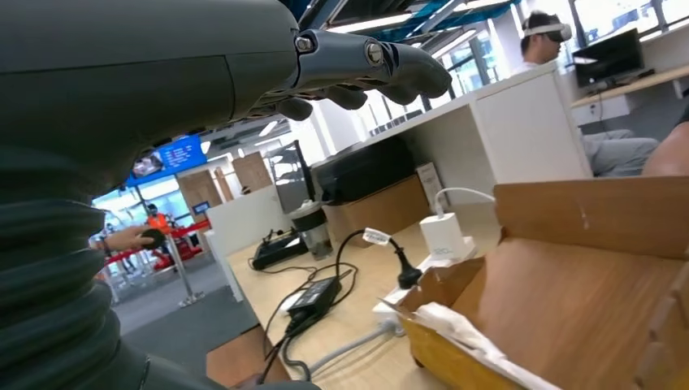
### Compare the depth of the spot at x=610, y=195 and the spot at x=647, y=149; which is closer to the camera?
spot at x=610, y=195

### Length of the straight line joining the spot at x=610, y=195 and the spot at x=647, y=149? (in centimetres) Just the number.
178.7

